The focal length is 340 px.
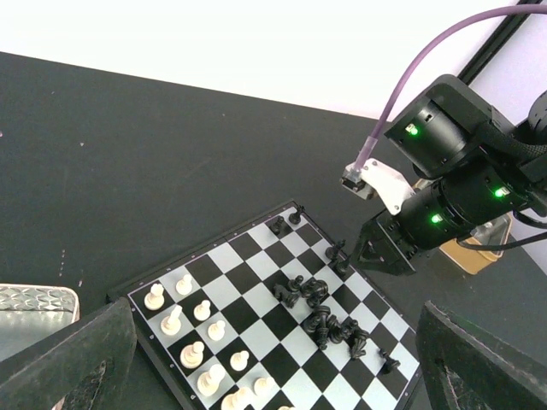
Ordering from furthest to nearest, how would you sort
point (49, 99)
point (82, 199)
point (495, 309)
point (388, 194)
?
point (495, 309) > point (49, 99) > point (82, 199) > point (388, 194)

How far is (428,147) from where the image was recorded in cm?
27.2

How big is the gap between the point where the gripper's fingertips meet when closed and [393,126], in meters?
0.231

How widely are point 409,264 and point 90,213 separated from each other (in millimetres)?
346

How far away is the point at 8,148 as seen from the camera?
391mm

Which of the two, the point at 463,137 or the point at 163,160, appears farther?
the point at 163,160

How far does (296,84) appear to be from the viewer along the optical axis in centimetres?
75.6

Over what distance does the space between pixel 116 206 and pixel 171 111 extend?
0.740 feet

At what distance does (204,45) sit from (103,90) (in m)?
0.207

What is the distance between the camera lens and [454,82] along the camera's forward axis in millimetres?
261

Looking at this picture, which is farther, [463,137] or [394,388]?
[394,388]

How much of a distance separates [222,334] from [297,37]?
0.582 m

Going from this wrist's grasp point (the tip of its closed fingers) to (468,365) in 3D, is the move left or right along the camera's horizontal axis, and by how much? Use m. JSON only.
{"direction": "right", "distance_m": 0.040}

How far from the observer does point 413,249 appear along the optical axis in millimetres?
334

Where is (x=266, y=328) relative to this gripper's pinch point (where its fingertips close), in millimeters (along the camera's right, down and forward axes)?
(-10, 93, 254)

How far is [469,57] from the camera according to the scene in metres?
0.847

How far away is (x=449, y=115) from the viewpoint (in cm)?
26.4

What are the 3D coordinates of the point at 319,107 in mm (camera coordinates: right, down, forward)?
(110, -249, 830)

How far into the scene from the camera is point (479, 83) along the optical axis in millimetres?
859

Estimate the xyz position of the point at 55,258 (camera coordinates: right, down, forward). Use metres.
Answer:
(-0.218, 0.051, 0.330)

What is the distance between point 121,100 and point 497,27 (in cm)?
86.1

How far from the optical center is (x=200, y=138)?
21.19 inches

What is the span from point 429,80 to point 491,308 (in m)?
0.597

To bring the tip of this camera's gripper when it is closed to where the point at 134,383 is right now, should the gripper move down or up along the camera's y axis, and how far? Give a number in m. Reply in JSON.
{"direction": "down", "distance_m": 0.118}

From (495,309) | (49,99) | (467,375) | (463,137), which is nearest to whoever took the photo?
(467,375)

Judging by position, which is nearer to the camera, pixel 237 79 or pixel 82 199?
pixel 82 199

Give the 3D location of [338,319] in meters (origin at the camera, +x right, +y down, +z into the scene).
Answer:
(0.071, 0.126, 0.375)
